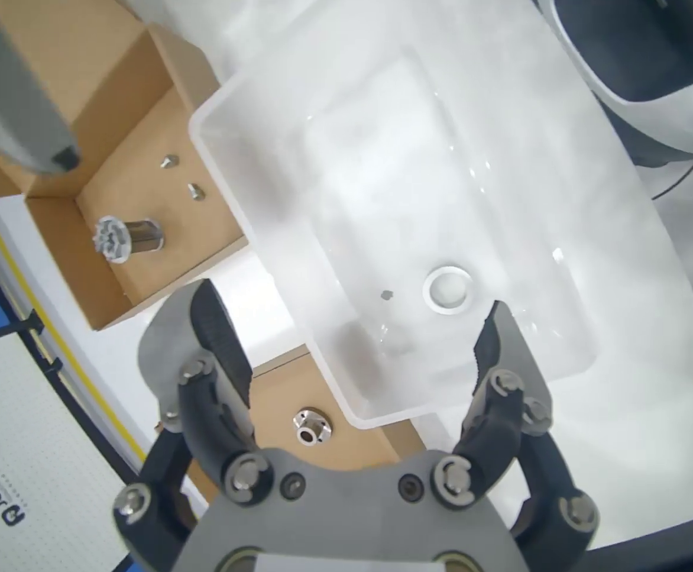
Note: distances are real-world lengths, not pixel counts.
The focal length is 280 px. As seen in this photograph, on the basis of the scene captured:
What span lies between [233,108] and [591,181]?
33.0 cm

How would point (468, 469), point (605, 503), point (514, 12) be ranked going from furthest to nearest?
1. point (605, 503)
2. point (514, 12)
3. point (468, 469)

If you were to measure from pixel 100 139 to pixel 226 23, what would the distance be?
0.730 ft

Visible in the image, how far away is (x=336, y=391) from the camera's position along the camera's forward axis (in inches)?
9.98

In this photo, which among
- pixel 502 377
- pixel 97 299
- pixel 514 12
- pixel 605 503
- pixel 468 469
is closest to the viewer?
pixel 468 469

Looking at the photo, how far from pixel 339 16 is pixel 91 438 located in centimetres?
238.0

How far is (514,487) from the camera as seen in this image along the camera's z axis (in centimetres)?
33.2

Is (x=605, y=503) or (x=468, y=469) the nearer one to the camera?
(x=468, y=469)

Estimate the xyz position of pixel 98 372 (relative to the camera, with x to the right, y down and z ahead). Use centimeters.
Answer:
(-142.3, 49.7, 151.2)

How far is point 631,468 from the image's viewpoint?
28.5cm

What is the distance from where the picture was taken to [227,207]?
33.2 centimetres

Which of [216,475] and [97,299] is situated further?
[97,299]

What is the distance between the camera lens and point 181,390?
78mm

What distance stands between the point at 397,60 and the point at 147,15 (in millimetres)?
310

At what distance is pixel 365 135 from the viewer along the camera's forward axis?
0.886ft

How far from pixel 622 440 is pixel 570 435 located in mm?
52

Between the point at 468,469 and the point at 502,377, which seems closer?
the point at 468,469

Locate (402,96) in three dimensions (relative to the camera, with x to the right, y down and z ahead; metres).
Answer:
(0.050, -0.170, 0.252)

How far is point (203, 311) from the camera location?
10.0 centimetres

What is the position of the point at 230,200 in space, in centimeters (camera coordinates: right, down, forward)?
(-10.3, -7.6, 24.7)

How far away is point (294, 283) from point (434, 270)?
13.8cm

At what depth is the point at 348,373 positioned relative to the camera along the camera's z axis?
0.904 ft

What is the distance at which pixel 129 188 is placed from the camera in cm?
36.2
